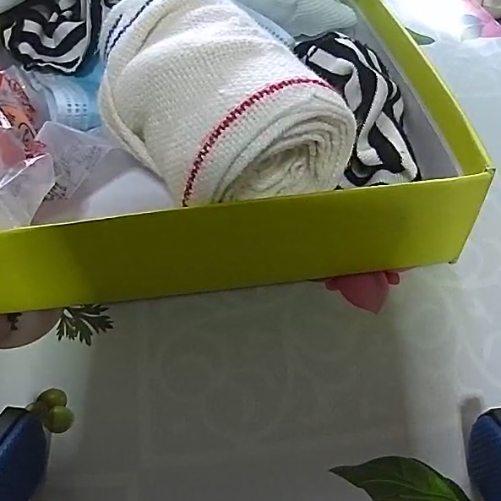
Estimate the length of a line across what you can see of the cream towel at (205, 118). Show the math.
Physical size ≈ 4.2 cm
Edge pixels: (157, 174), (275, 39)
Apparent size = √((275 − 157)² + (174 − 39)²) = 179 px
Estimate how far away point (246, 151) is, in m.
0.102
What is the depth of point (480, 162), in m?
0.119
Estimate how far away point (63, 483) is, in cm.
10.7
